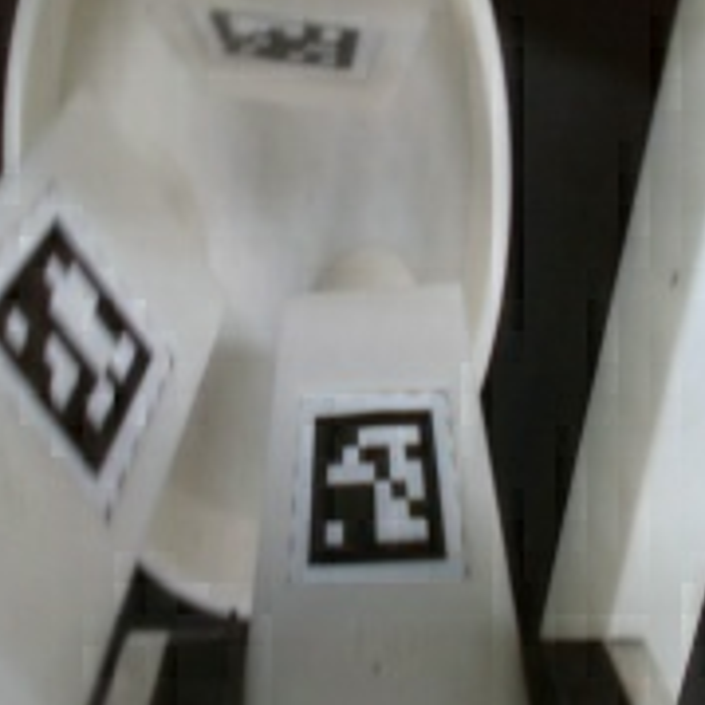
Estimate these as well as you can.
Would the surface at column 21, row 675 be farther from the viewpoint than the surface at column 655, row 549?
=> no
From the camera, how far is the surface at column 683, row 466 in cm? Leave out the unit.
=> 13.9
Depth reading at the surface at column 238, row 222 in cm? Leave out the unit.
=> 14.9
need distance the surface at column 21, row 675 to the surface at column 683, row 466
Give it in cm. Leave out the unit.
=> 13.0
Q: distance between the surface at column 29, row 478 and the surface at column 88, row 250 in cm? Leave out the unit.
=> 2.9
What's the depth to the surface at column 29, row 478 in cm? Leave out the unit.
=> 8.6
